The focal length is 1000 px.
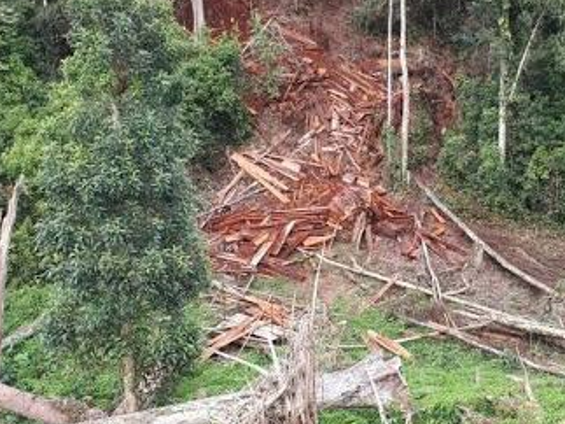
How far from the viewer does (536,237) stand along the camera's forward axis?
23.0m

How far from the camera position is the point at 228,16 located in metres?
28.1

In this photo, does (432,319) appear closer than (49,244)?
No

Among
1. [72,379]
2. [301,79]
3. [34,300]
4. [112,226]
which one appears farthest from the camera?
[301,79]

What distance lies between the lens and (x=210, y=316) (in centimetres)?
1808

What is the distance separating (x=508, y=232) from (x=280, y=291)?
249 inches

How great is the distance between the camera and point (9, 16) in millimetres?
26289

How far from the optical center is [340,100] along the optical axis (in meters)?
25.0

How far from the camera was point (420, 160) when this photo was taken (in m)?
24.1

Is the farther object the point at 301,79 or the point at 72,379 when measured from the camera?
the point at 301,79

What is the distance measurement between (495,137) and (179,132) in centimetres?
1131

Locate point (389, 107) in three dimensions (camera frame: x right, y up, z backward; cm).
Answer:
(259, 252, -2445)

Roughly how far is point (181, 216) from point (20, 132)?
31.3 ft

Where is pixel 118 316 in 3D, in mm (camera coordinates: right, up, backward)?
(-2301, -1458, -13988)

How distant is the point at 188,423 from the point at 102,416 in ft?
5.61

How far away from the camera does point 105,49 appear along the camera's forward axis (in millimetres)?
13763

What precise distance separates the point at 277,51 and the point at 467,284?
8512 millimetres

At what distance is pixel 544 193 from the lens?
924 inches

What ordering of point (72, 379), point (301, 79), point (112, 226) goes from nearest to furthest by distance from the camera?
point (112, 226) → point (72, 379) → point (301, 79)

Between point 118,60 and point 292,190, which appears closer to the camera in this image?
point 118,60

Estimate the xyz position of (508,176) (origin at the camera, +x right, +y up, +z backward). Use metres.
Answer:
(5.28, 0.84, -23.42)

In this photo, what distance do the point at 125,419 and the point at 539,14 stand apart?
14.5 meters

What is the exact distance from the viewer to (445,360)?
16.9 metres
